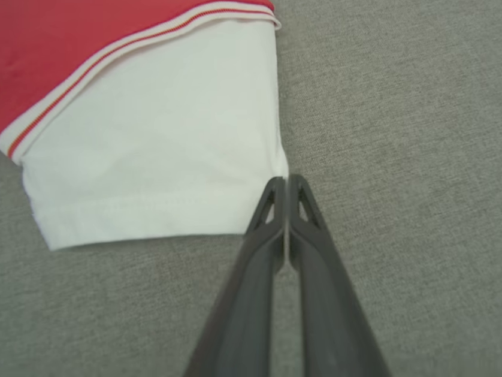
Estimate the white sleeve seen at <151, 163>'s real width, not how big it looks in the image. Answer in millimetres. 120 mm.
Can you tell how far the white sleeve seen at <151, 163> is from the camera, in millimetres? 138 mm.
